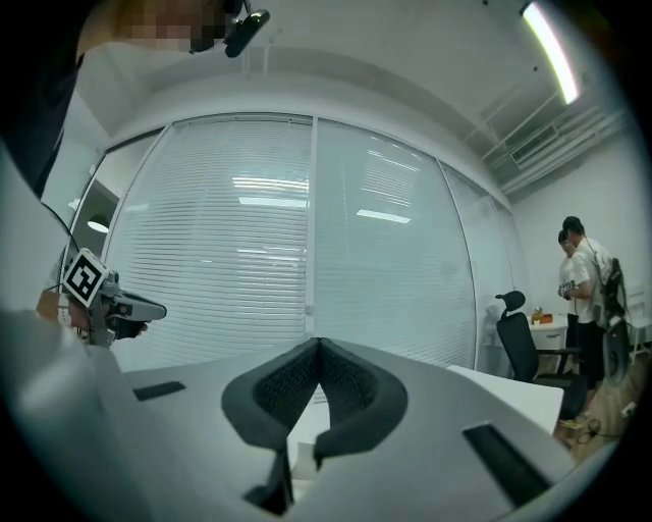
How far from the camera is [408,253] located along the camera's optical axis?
0.710m

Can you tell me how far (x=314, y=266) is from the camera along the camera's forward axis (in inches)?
22.88

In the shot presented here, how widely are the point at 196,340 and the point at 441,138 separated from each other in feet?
8.623

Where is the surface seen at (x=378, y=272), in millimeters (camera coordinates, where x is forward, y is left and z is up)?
(648, -236, -54)

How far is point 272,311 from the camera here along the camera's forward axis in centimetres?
52.9

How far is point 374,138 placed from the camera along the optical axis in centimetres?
90.3

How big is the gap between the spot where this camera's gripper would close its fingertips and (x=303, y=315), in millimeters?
470

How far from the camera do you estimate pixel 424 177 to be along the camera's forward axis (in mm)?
915

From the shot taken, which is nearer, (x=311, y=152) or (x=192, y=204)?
(x=192, y=204)

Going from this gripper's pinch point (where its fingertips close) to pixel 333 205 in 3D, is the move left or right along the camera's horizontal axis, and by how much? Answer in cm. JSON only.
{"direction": "right", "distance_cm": 5.0}

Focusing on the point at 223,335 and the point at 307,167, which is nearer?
the point at 223,335

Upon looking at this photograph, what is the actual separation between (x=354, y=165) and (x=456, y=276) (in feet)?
2.950

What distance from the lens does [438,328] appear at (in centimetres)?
65.6

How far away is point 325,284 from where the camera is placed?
58.5 cm

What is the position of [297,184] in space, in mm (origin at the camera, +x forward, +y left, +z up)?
(674, 123, 359)

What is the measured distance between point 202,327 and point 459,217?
163.8 centimetres

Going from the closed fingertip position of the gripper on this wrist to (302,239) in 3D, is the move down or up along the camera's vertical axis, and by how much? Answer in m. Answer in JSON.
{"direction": "up", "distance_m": 0.139}

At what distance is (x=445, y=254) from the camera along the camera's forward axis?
780mm

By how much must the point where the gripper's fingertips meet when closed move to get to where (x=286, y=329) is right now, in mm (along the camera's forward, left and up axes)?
(417, 129, -199)

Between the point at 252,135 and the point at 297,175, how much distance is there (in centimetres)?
43.6

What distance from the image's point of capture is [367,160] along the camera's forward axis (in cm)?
81.3

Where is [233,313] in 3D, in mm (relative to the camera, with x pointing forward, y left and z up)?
(497, 329, -193)

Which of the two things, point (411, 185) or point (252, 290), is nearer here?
point (252, 290)

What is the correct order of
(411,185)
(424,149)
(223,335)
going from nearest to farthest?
1. (223,335)
2. (411,185)
3. (424,149)

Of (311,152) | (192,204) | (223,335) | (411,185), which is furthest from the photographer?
(411,185)

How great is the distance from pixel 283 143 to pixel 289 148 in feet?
0.193

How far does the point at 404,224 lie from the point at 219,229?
880mm
